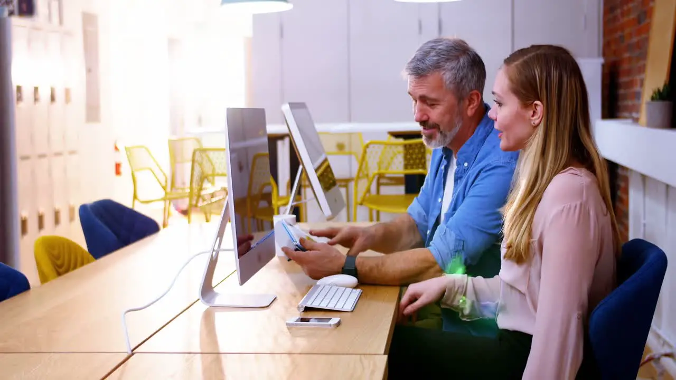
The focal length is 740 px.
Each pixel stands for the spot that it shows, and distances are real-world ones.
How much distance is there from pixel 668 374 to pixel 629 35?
2926 mm

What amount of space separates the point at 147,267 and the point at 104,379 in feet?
3.36

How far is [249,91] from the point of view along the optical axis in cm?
1029

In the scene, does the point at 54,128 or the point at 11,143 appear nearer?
the point at 11,143

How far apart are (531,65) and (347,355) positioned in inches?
29.0

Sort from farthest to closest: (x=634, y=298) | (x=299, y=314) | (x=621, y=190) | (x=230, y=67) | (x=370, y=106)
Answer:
(x=230, y=67)
(x=370, y=106)
(x=621, y=190)
(x=299, y=314)
(x=634, y=298)

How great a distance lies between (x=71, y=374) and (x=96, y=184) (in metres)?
5.51

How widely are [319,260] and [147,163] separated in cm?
489

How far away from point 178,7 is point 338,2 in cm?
322

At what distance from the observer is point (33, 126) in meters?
5.21

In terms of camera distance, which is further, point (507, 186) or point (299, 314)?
point (507, 186)

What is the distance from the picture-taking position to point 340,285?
1908 mm

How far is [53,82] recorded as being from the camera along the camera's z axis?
555cm

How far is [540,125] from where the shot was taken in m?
1.56

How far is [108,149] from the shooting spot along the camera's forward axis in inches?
270

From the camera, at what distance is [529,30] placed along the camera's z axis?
696 cm

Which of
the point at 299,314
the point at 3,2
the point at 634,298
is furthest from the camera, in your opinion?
the point at 3,2

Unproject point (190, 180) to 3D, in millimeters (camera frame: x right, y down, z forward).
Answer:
(-1073, -67, 5363)

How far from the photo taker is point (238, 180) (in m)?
1.69

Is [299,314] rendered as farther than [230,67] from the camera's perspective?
No

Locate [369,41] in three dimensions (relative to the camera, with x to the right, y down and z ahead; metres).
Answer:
(0.31, -1.44, 7.16)

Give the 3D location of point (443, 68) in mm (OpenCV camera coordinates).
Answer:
(320, -368, 2223)

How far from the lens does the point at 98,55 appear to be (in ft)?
23.0
